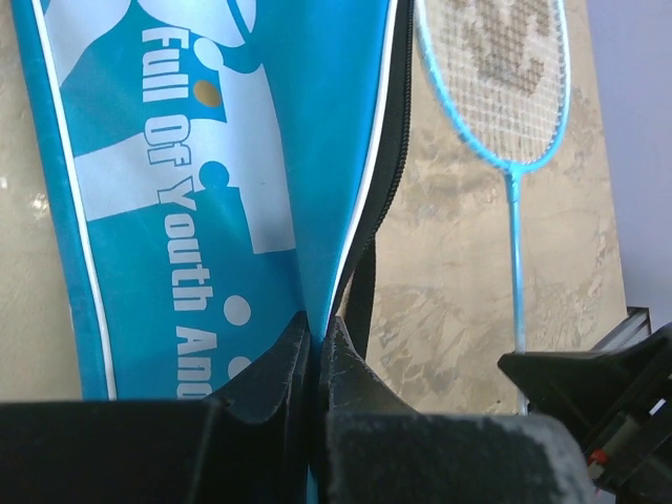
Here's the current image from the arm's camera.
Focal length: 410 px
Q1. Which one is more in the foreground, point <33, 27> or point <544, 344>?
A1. point <33, 27>

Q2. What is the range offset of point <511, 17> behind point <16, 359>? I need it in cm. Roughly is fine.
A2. 24

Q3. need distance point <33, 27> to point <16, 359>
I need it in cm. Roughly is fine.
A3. 15

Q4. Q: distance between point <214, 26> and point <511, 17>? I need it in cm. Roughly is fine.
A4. 38

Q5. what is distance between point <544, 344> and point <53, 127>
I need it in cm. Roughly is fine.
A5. 47

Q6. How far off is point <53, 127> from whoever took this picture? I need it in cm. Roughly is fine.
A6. 18

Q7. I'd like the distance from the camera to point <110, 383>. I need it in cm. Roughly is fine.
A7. 18

